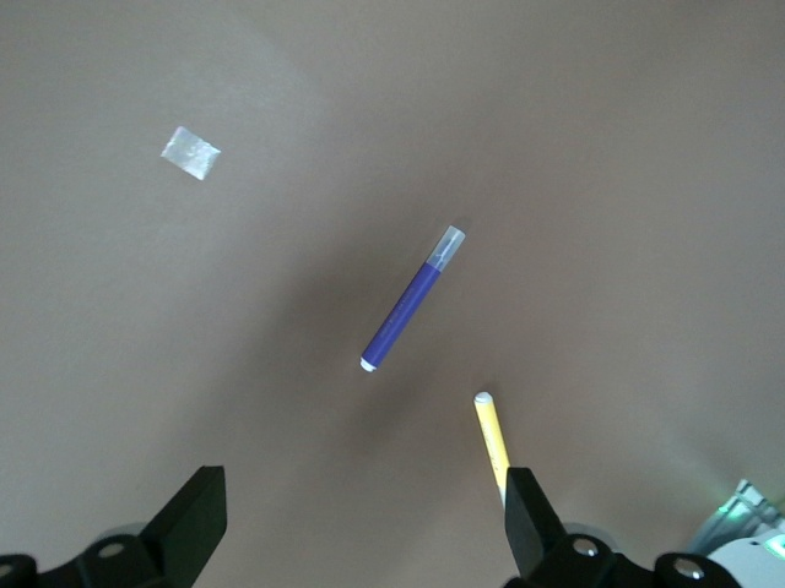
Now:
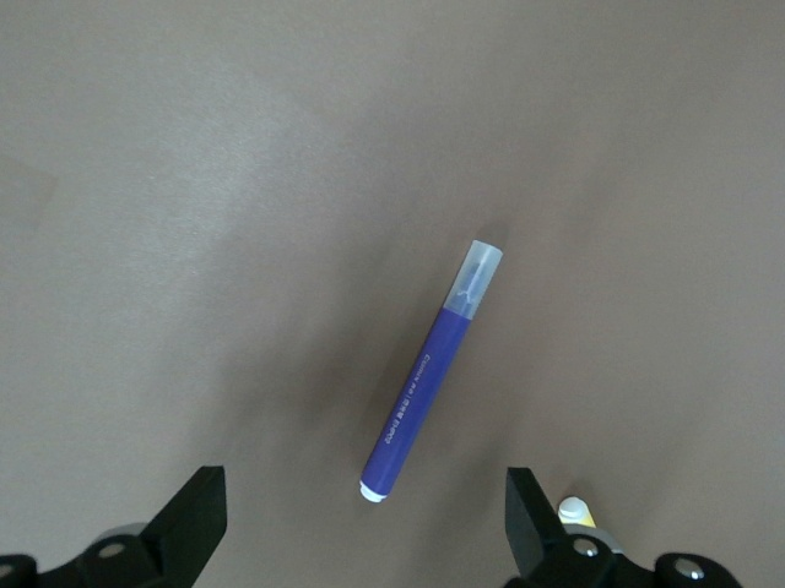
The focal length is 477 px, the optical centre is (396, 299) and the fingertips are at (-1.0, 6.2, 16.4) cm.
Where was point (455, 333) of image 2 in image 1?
[431, 278]
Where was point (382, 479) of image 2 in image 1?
[375, 357]
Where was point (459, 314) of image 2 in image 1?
[435, 267]
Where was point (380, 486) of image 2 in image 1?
[373, 361]
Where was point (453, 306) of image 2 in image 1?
[432, 262]
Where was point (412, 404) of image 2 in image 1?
[399, 316]
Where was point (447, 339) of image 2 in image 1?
[425, 281]
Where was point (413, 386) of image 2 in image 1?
[401, 305]
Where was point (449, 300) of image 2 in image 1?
[430, 258]
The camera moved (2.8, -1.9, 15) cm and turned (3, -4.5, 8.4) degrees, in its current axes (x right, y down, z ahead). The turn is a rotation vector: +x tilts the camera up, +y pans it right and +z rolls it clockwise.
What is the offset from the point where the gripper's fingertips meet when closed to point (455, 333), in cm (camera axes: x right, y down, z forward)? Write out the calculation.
In image 1: (431, 278)
Lens distortion: small
With the camera's turn undone = (431, 278) rotated by (-3, 4.5, -8.4) degrees = (467, 295)
Parallax in y = 295 - 333 = -38 px
Pixels from centre = 295 - 299 = -4 px
Depth = (focal length * move down - pixels from centre * move ahead) / parallax = (477 * (-1.9) - (-4) * 15) / (-38) = (-906.3 - (-60)) / (-38) = -846.3 / (-38) = 22.3 cm
Right of the camera = (x - centre x) * depth / focal length = (455 - 396) * 22.3 / 477 = 2.8 cm
Down from the camera = (y - centre y) * depth / focal length = (333 - 299) * 22.3 / 477 = 1.6 cm
Offset = (right, down, depth) - fingertips = (2.8, 1.6, 22.3) - (-1.0, 6.2, 16.4) = (3.8, -4.6, 5.9) cm
If I closed now, would that point be between the fingertips? no
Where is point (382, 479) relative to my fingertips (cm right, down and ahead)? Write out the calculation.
In image 1: (375, 357)
Lens distortion: small
With the camera's turn undone = (375, 357) rotated by (-3, 4.5, -8.4) degrees = (423, 382)
Parallax in y = 382 - 479 = -97 px
Pixels from centre = 382 - 299 = 83 px
Depth = (focal length * move down - pixels from centre * move ahead) / parallax = (477 * (-1.9) - 83 * 15) / (-97) = (-906.3 - 1245) / (-97) = -2151.3 / (-97) = 22.2 cm
Right of the camera = (x - centre x) * depth / focal length = (382 - 396) * 22.2 / 477 = -0.7 cm
Down from the camera = (y - centre y) * depth / focal length = (479 - 299) * 22.2 / 477 = 8.4 cm
Offset = (right, down, depth) - fingertips = (-0.7, 8.4, 22.2) - (-1.0, 6.2, 16.4) = (0.3, 2.2, 5.8) cm
If I closed now, would that point be between the fingertips? no
